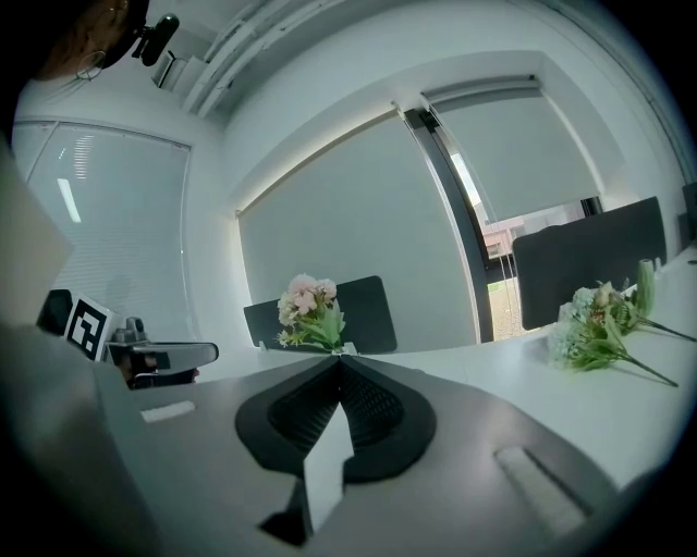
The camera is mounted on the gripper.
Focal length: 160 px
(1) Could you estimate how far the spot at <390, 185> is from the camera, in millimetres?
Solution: 586 mm
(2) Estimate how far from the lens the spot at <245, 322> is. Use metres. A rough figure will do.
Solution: 1.01 m
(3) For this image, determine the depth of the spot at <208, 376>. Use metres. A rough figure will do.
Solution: 0.50 m
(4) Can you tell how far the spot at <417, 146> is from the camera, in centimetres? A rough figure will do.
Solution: 52 cm
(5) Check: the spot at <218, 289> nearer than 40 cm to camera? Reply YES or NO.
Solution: NO
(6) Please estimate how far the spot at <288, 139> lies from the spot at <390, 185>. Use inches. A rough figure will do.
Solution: 22 in
